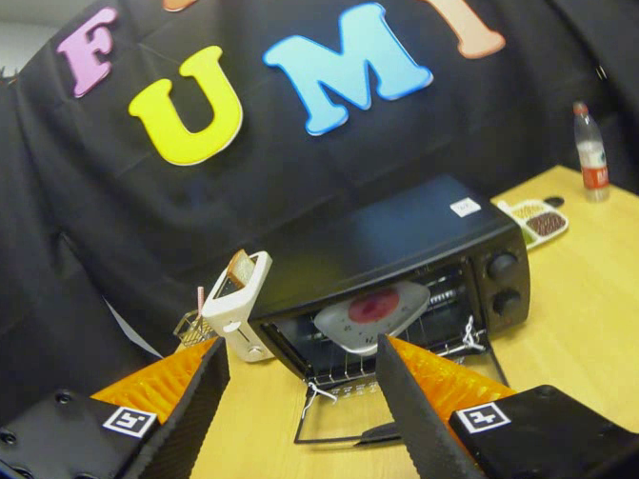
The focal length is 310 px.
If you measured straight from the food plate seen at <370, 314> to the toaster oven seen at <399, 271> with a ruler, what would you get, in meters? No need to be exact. 0.17
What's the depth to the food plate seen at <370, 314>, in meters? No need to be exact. 0.46
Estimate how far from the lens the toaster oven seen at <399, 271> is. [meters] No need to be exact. 0.32
